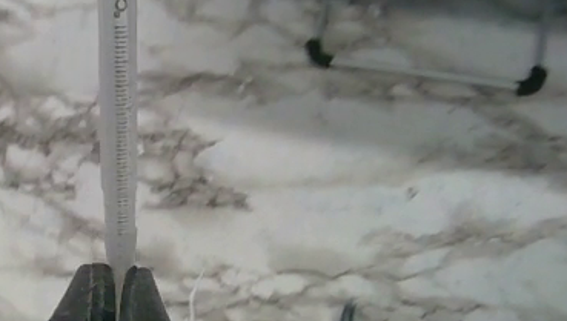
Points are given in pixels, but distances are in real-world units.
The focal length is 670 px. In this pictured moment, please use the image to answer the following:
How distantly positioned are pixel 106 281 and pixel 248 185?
33.1cm

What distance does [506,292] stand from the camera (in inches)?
16.83

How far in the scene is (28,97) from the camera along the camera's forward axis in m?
0.48

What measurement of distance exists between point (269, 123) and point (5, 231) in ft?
0.66

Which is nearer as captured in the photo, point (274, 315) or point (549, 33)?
point (274, 315)

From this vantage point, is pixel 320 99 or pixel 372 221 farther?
pixel 320 99

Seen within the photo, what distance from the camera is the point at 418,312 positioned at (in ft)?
1.38

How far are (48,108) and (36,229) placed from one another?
0.322 feet

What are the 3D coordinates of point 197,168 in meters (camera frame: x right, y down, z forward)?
(-0.060, 0.005, 0.461)

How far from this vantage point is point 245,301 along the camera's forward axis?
0.42 meters

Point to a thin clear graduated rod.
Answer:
(112,56)

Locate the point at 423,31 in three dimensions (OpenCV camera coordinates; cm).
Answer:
(9.7, -9.2, 51.6)

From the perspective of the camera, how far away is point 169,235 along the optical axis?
0.44 m

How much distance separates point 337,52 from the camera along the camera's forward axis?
1.662ft

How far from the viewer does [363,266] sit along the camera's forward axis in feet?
1.42

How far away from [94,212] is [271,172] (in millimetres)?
124

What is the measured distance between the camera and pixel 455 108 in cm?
48.6

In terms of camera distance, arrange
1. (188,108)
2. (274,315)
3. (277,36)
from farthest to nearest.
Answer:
1. (277,36)
2. (188,108)
3. (274,315)
